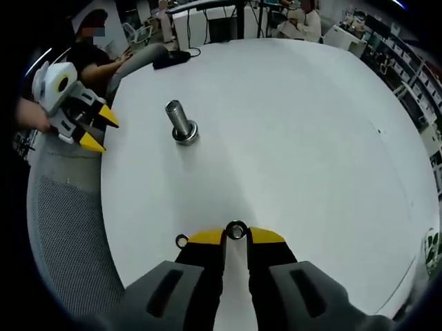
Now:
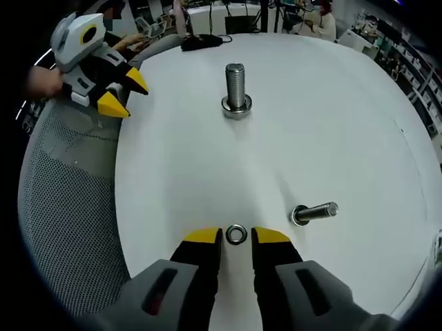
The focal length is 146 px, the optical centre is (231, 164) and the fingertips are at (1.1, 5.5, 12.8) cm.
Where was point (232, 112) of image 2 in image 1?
[180, 140]
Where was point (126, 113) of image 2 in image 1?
[103, 149]
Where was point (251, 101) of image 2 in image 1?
[196, 128]
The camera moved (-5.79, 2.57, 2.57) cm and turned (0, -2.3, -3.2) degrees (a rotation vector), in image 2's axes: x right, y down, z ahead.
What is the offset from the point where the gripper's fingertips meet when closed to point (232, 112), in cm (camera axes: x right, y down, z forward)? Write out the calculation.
In image 1: (180, 140)
Lens distortion: small
Without the rotation = (180, 140) rotated by (0, 2.3, 3.2) degrees = (188, 138)
Parallax in x = 188 - 232 = -44 px
Pixels from centre = 188 - 231 = -43 px
Depth = (focal length · move right - pixels from centre · move ahead) / parallax = (146 · (-5.79) - (-43) · 2.57) / (-44) = (-845.34 - (-110.51)) / (-44) = -734.83 / (-44) = 16.7 cm
Right of the camera ≈ 0.1 cm
Down from the camera ≈ -6.3 cm
From the fingertips = (right, down, depth) - fingertips = (0.1, -6.3, 16.7) - (1.1, 5.5, 12.8) = (-1.0, -11.8, 3.9) cm
Between the fingers? no
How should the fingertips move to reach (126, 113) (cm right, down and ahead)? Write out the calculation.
In image 1: (103, 149)
Lens distortion: too large to triangulate
Depth ≈ 13.9 cm
Right of the camera ≈ -13.0 cm
Down from the camera ≈ -6.4 cm
From the fingertips = (right, down, depth) - fingertips = (-13.0, -6.4, 13.9) - (1.1, 5.5, 12.8) = (-14.1, -11.9, 1.1) cm
Between the fingers? no
